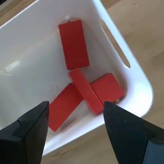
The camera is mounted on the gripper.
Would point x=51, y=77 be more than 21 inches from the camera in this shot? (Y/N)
N
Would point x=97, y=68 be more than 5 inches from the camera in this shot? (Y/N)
Y
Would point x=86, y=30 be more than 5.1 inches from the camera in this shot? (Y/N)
Y
